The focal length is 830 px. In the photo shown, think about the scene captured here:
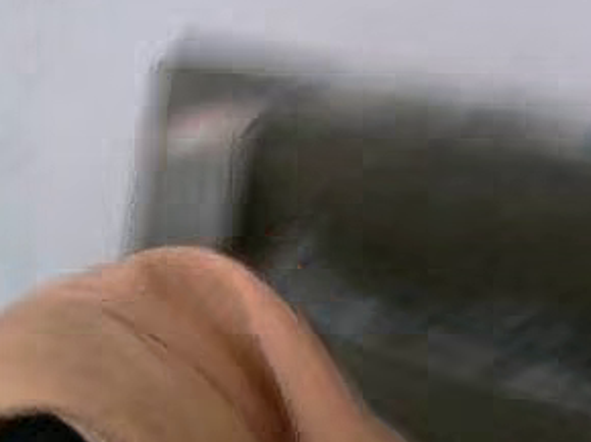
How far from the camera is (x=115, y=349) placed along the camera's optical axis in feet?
0.238

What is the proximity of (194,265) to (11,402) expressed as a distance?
25mm

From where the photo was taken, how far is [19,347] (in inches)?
2.84

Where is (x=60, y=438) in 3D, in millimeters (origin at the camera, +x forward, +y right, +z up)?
(68, -19, -17)

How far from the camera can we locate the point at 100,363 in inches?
2.79

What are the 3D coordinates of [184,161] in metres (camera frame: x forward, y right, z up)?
(0.433, -0.054, 0.029)

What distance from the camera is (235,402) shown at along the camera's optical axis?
0.257ft

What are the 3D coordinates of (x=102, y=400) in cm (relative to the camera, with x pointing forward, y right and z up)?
(6.9, -1.5, -1.5)

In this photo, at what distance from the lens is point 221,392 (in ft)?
0.255

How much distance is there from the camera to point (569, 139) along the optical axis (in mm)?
347

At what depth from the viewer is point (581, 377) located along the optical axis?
326 mm

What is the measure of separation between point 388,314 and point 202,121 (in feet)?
0.456

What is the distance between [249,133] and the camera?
1.371ft

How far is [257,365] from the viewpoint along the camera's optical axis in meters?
0.082
